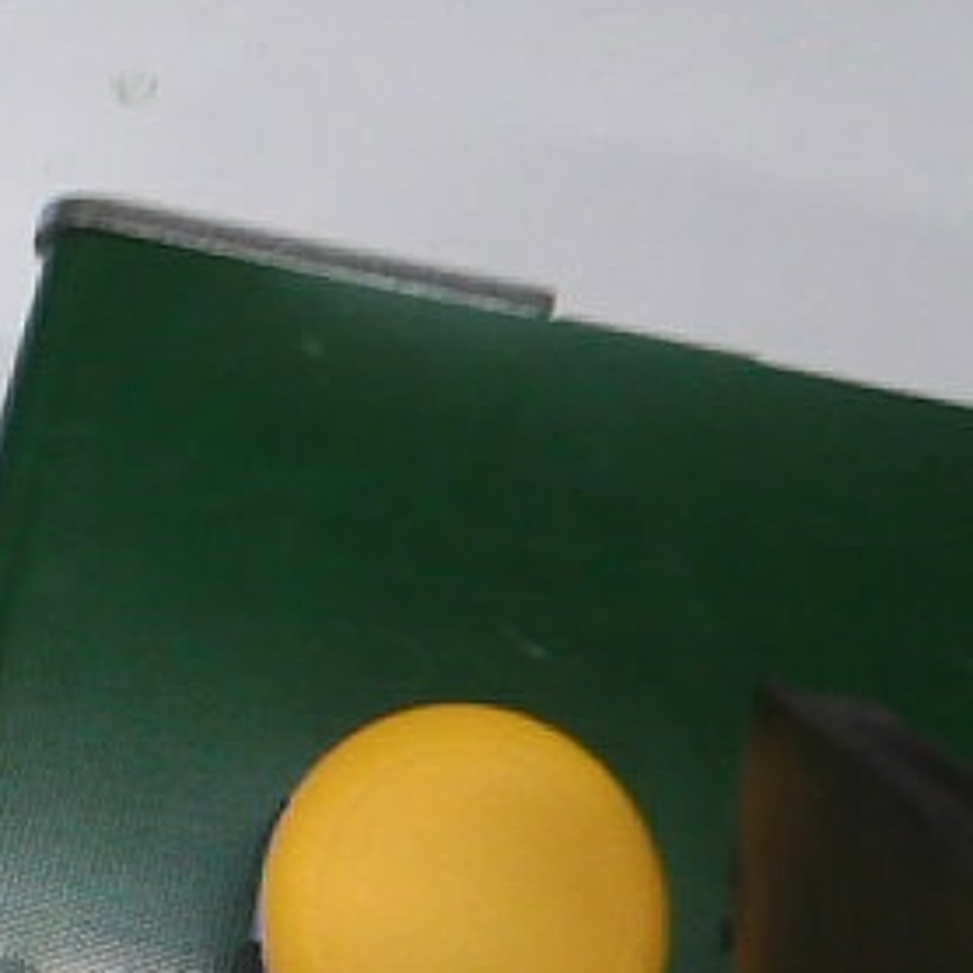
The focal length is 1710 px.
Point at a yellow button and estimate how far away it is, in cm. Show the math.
Position in the image: (467, 911)
Edges: (264, 920), (670, 920)
Size in pixels = 670 − 264 = 406 px
True size ≈ 3.9 cm
Depth = focal length × true size / size in pixels = 1710 × 3.9 / 406 = 16.4 cm
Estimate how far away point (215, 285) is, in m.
0.257
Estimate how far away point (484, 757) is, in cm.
16.8
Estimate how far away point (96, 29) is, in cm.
35.6
